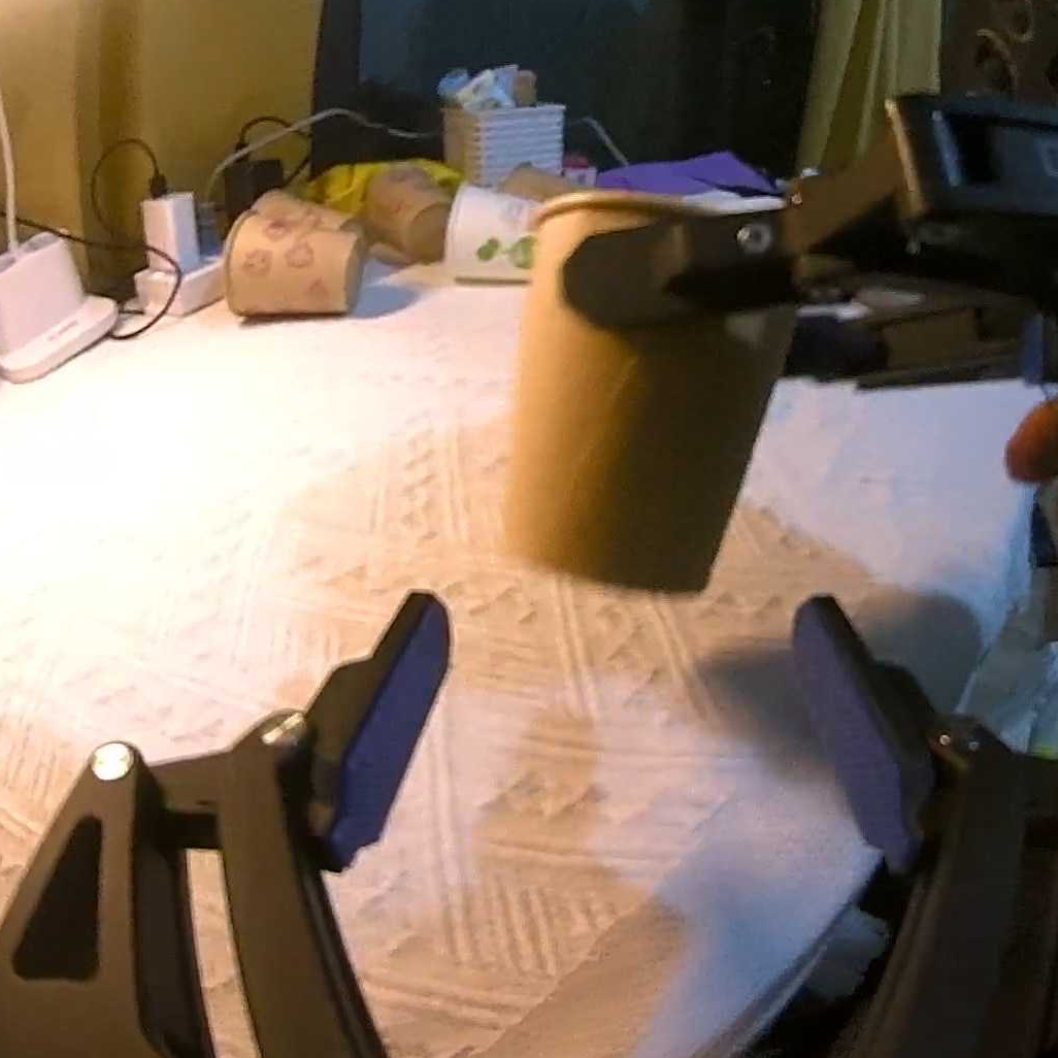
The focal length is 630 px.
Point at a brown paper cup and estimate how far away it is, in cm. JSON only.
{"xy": [634, 429], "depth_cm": 11.8}
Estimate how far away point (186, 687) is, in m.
0.148
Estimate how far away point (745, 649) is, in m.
0.189
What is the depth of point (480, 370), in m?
0.334
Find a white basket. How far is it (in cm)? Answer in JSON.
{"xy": [486, 145], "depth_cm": 53.9}
